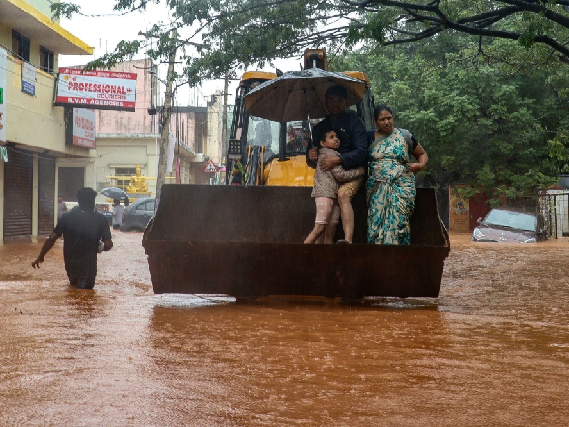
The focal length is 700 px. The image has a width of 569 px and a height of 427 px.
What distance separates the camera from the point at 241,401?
11.8ft

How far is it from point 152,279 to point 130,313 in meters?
0.45

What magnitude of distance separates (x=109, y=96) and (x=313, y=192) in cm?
1837

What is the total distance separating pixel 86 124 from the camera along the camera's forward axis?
1011 inches

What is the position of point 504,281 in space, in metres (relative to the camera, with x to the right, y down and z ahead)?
(3.41, 1.05, 10.91)

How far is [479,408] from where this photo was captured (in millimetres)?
3543

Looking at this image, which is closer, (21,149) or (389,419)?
(389,419)

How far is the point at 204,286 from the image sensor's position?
23.2 ft

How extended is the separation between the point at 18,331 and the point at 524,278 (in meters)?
8.38

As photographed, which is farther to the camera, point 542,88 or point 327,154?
point 542,88

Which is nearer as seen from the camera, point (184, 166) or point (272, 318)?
point (272, 318)

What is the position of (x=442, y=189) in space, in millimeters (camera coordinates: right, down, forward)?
(8544, -1301, 38027)

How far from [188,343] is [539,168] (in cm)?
2940

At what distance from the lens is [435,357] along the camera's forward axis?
187 inches

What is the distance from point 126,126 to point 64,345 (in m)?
41.9

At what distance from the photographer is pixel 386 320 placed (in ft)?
20.7

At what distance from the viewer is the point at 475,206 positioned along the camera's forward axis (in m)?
37.4

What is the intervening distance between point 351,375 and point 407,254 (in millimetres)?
2689

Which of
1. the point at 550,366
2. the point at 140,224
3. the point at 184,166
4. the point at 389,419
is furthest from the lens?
the point at 184,166

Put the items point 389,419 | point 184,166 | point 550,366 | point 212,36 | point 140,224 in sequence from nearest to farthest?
point 389,419 → point 550,366 → point 212,36 → point 140,224 → point 184,166

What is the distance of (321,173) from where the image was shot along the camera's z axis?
7.18m

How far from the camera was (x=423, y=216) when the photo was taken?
7.43 m

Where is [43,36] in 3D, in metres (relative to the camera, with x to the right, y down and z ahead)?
(-7.72, -5.67, 22.30)
